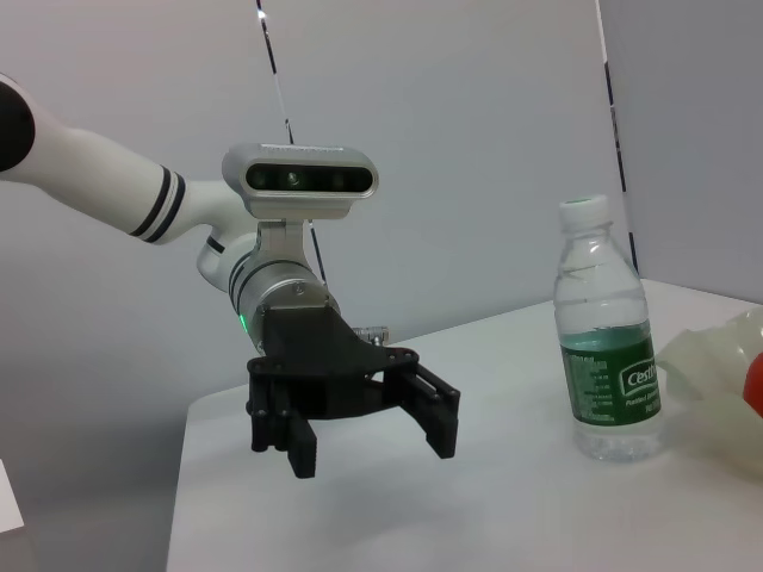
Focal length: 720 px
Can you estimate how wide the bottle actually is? Best guess: 0.058 m.
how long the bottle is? Estimated 0.176 m.
